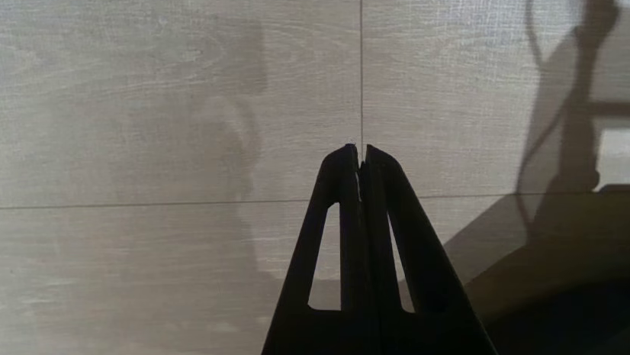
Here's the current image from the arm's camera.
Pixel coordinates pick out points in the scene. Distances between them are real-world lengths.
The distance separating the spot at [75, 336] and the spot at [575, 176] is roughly 21.1 inches.
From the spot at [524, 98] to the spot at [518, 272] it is 6.9 inches.
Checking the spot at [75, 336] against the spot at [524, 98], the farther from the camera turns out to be the spot at [75, 336].
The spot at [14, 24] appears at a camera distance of 16.3 inches.
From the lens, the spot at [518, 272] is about 19.3 inches away.
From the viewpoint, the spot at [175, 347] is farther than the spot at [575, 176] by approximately 3.4 inches.
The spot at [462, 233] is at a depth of 18.7 inches.
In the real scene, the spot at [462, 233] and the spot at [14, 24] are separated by 17.2 inches, point to point.
